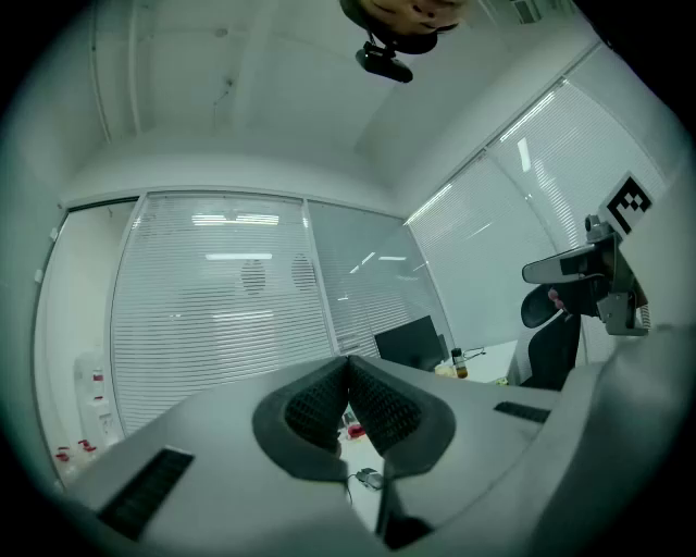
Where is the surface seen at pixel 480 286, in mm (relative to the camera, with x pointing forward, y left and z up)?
(1397, -1309, -89)

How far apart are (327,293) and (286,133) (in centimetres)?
219.4

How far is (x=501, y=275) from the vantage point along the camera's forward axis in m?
1.231

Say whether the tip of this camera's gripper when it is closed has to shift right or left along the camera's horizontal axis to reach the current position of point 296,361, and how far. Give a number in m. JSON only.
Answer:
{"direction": "left", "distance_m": 0.312}

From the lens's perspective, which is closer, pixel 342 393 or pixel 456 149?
pixel 342 393

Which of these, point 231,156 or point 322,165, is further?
point 322,165

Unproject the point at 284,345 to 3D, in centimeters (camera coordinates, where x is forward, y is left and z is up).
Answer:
(87.0, 37.3, -38.9)

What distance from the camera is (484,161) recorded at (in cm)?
128.1

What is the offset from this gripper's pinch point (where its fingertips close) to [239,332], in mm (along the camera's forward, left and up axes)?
(677, 613, -248)

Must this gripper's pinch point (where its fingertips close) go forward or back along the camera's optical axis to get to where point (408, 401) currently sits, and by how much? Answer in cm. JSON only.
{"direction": "back", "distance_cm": 5.1}

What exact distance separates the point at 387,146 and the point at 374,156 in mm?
275

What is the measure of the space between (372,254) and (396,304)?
499 millimetres

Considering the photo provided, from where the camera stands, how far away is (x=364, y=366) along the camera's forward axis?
0.297 feet

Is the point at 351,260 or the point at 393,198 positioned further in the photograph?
the point at 393,198

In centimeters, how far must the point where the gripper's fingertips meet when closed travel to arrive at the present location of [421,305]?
158.9

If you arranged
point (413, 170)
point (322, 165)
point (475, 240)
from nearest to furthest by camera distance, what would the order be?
point (475, 240)
point (322, 165)
point (413, 170)

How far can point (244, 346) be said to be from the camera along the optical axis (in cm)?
76.9

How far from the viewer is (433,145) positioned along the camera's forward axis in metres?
1.735

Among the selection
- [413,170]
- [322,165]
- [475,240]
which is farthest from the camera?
[413,170]

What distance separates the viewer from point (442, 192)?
5.771 feet

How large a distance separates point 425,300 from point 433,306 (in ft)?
0.397

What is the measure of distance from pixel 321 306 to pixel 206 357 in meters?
0.740

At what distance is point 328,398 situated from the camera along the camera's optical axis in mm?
82

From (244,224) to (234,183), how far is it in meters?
0.462

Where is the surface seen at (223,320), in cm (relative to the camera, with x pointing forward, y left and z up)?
(76.8, 69.8, -23.7)

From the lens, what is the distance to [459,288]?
1571mm

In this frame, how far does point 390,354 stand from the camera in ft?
3.121
